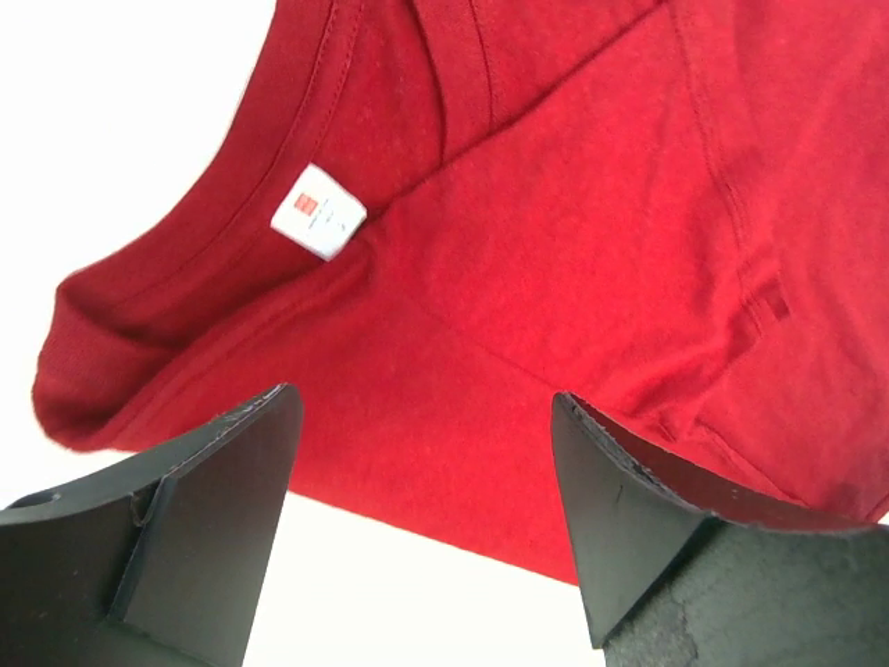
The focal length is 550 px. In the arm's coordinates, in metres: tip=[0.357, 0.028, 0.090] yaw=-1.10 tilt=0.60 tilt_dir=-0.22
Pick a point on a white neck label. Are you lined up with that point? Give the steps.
White neck label: pixel (318, 211)
Where the gripper would land if lowered straight down: (358, 312)
Offset right in the image ≈ -0.011 m
Offset up in the image ≈ 0.038 m
Image right, in the arm's axes = (cos(yaw), sin(yaw)) = (cos(-1.10), sin(-1.10)) = (0.454, -0.891)
Image up, in the arm's axes = (-sin(yaw), cos(yaw)) = (0.891, 0.454)
Move = offset right × image right + offset up × image up = -0.011 × (0.454, -0.891) + 0.038 × (0.891, 0.454) = (0.029, 0.027) m
Goal = tip + move = (0.357, 0.028) + (0.029, 0.027) = (0.386, 0.055) m
Distance to move = √(0.029² + 0.027²) = 0.040 m
Lined up (within 0.02 m)? 0.040 ≥ 0.02, so no
